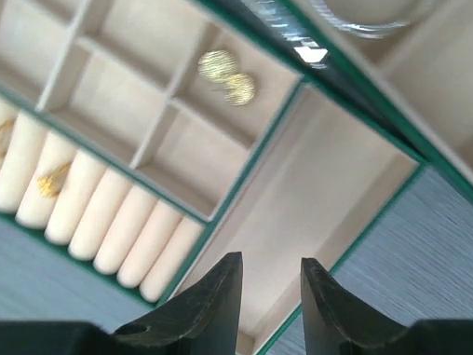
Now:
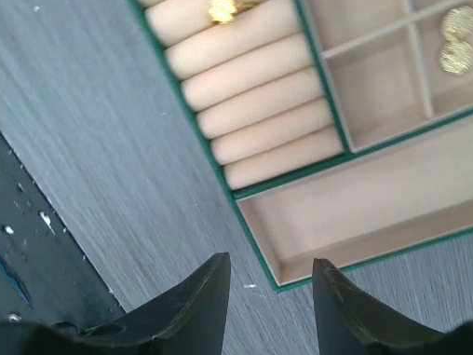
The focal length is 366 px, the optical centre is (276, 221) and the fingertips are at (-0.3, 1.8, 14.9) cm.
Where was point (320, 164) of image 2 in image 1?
[198, 243]
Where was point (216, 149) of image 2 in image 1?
[121, 279]
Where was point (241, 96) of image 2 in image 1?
[109, 232]
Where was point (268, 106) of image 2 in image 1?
[129, 229]
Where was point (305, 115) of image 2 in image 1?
[157, 219]
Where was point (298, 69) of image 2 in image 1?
[126, 190]
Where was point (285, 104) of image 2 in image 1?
[139, 220]
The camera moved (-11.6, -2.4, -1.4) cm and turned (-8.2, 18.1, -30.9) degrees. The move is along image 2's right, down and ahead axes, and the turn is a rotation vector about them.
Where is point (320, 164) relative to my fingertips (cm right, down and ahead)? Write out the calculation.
Match in image 1: (198, 243)
Lens distortion: small
Without the rotation = (198, 243) rotated by (8.2, -18.1, 30.9) degrees = (83, 109)
Disparity in x = 83 - 320 = -237 px
Pixels from centre = 83 - 276 = -193 px
Depth = (focal length * move right - pixels from centre * move ahead) / disparity = (366 * (-11.6) - (-193) * (-1.4)) / (-237) = (-4245.6 - 270.2) / (-237) = -4515.8 / (-237) = 19.1 cm
Right of the camera = (x - centre x) * depth / focal length = (320 - 276) * 19.1 / 366 = 2.3 cm
Down from the camera = (y - centre y) * depth / focal length = (164 - 221) * 19.1 / 366 = -3.0 cm
From the fingertips = (right, down, depth) - fingertips = (2.3, -3.0, 19.1) - (-0.3, 1.8, 14.9) = (2.6, -4.8, 4.2) cm
Between the fingers? no
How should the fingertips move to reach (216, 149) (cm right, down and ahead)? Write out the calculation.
Match in image 1: (121, 279)
Lens distortion: small
Without the rotation = (121, 279) rotated by (8.2, -18.1, 30.9) degrees = (-33, 92)
Disparity in x = -33 - 216 = -249 px
Pixels from centre = -33 - 276 = -309 px
Depth = (focal length * move right - pixels from centre * move ahead) / disparity = (366 * (-11.6) - (-309) * (-1.4)) / (-249) = (-4245.6 - 432.6) / (-249) = -4678.2 / (-249) = 18.8 cm
Right of the camera = (x - centre x) * depth / focal length = (216 - 276) * 18.8 / 366 = -3.1 cm
Down from the camera = (y - centre y) * depth / focal length = (149 - 221) * 18.8 / 366 = -3.7 cm
From the fingertips = (right, down, depth) - fingertips = (-3.1, -3.7, 18.8) - (-0.3, 1.8, 14.9) = (-2.8, -5.5, 3.9) cm
Between the fingers? no
